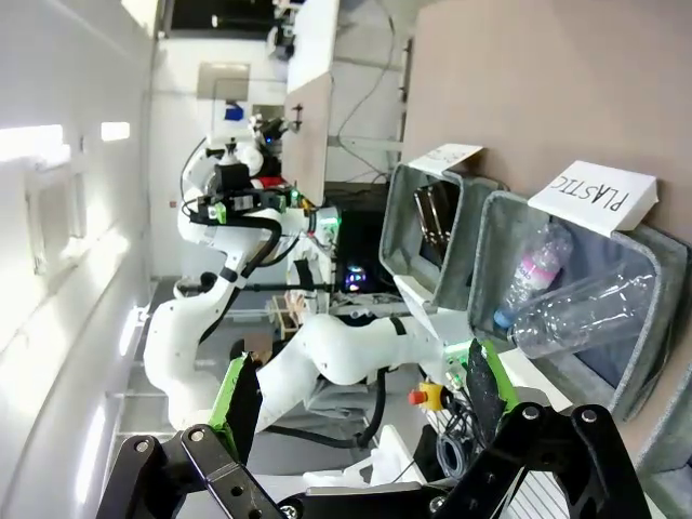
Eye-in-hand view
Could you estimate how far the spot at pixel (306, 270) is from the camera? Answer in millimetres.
about 1867 mm

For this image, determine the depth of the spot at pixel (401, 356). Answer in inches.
about 31.9 in

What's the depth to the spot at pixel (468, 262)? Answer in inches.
about 22.6 in

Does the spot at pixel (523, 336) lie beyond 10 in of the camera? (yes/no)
yes

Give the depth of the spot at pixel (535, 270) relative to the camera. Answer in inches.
about 18.8 in

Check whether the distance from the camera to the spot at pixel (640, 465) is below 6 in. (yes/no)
no

